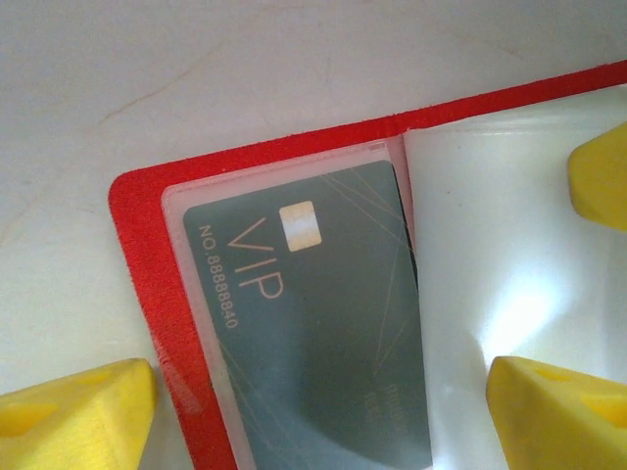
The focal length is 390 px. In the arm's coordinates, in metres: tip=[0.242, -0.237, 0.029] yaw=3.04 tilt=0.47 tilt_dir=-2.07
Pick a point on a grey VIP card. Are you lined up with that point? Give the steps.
Grey VIP card: pixel (313, 333)
Where the gripper would land: (313, 364)
Error right in the picture ≈ 0.001 m
Error up in the picture ≈ 0.009 m
Picture right, in the arm's axes = (cos(yaw), sin(yaw)) = (cos(3.04), sin(3.04)) = (-0.995, 0.101)
Picture up, in the arm's axes = (-sin(yaw), cos(yaw)) = (-0.101, -0.995)
Move = error right × picture right + error up × picture up = 0.001 × (-0.995, 0.101) + 0.009 × (-0.101, -0.995) = (-0.002, -0.009) m
Target = tip + move = (0.242, -0.237) + (-0.002, -0.009) = (0.240, -0.246) m
Distance to move = √((-0.002)² + (-0.009)²) = 0.009 m
Lined up (within 0.02 m)? 0.009 < 0.02, so yes
